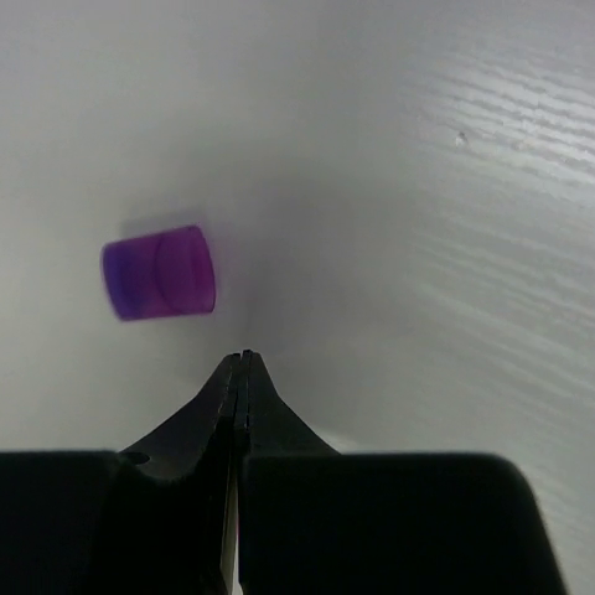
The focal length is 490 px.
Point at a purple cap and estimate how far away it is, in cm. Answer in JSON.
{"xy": [160, 273], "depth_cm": 14.3}
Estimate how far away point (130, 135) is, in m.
0.151
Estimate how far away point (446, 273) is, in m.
0.135
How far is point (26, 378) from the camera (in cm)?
18.4
